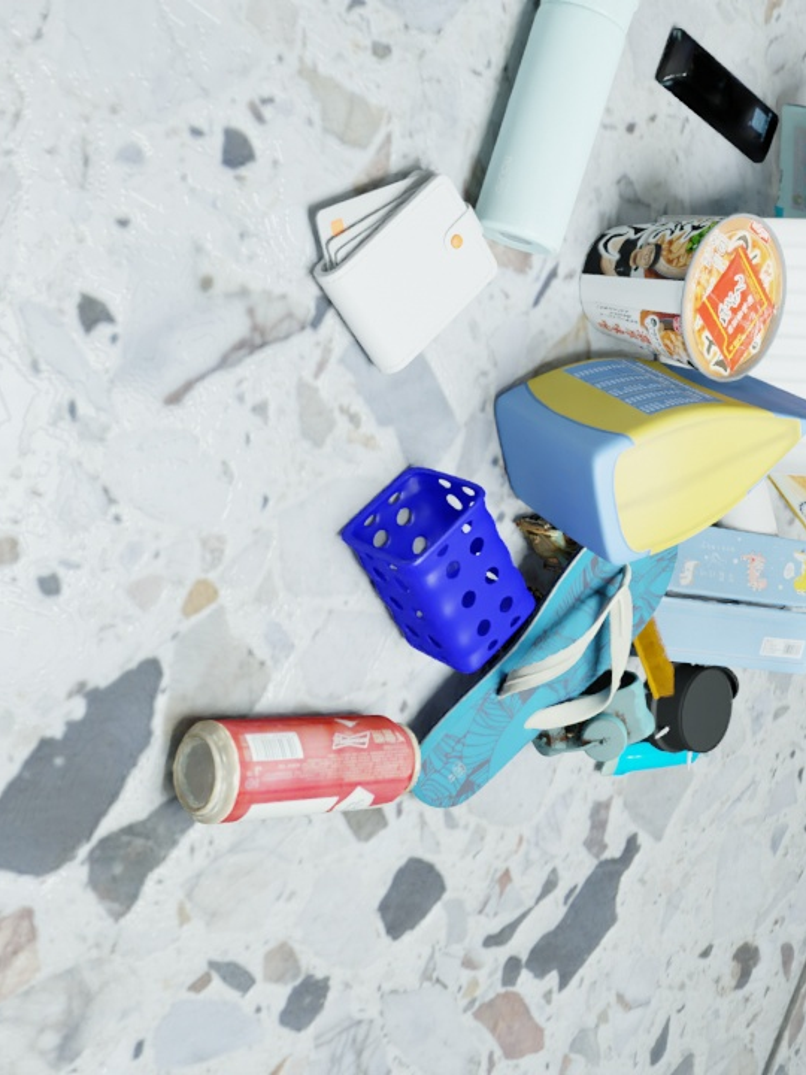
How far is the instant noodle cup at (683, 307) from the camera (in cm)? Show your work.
Opposite edges: (582, 294), (785, 294)
True size across the line of sight ≈ 15.5 cm
Size in pixels = 785 - 582 = 203 px
Focal length ≈ 1370 px
Depth = focal length · true size / size in pixels = 1370 · 15.5 / 203 = 104.6 cm
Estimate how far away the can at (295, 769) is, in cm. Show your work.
Opposite edges: (171, 776), (420, 752)
True size across the line of sight ≈ 17.1 cm
Size in pixels = √((420 - 171)² + (776 - 752)²) = 250 px
Depth = focal length · true size / size in pixels = 1370 · 17.1 / 250 = 93.7 cm
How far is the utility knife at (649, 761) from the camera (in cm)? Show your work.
Opposite edges: (601, 770), (698, 753)
True size across the line of sight ≈ 9.2 cm
Size in pixels = √((698 - 601)² + (770 - 753)²) = 98 px
Depth = focal length · true size / size in pixels = 1370 · 9.2 / 98 = 128.6 cm
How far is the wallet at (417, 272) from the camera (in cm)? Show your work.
Opposite edges: (322, 208), (421, 353)
True size across the line of sight ≈ 11.7 cm
Size in pixels = √((421 - 322)² + (353 - 208)²) = 176 px
Depth = focal length · true size / size in pixels = 1370 · 11.7 / 176 = 91.1 cm
